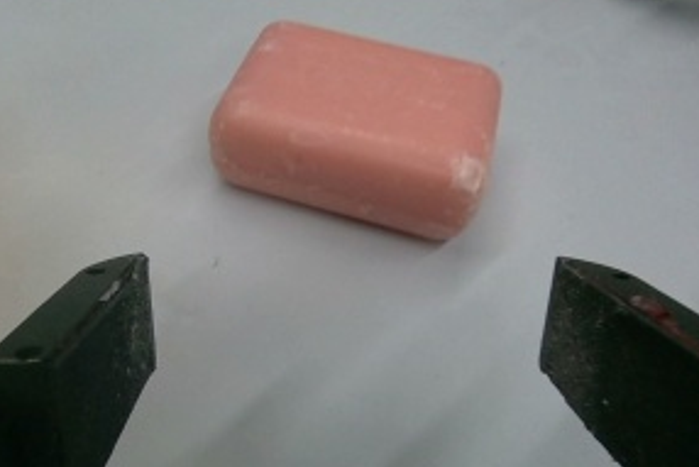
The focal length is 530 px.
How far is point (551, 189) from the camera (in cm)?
17.1
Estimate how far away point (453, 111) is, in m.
0.144
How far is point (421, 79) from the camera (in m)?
0.151
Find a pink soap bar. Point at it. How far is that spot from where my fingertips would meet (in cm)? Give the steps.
Where the fingertips would meet: pixel (341, 292), depth ≈ 11.4 cm
Pink soap bar: pixel (355, 121), depth ≈ 14.1 cm
Ahead = object depth - fingertip depth = 14.1 - 11.4 = 2.7 cm
Right of the fingertips ≈ 0.6 cm
Down from the fingertips ≈ -4.4 cm
Total distance = √(ahead² + right² + down²) = √(2.7² + 0.6² + (-4.4)²) = 5.2 cm
